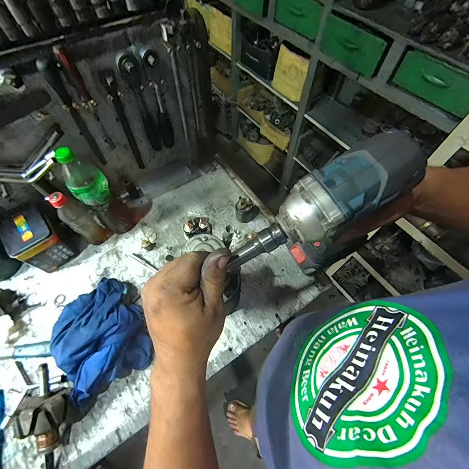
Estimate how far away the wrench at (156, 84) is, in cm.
59.7
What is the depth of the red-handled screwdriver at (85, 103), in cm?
51.7
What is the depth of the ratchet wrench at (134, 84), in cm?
58.3
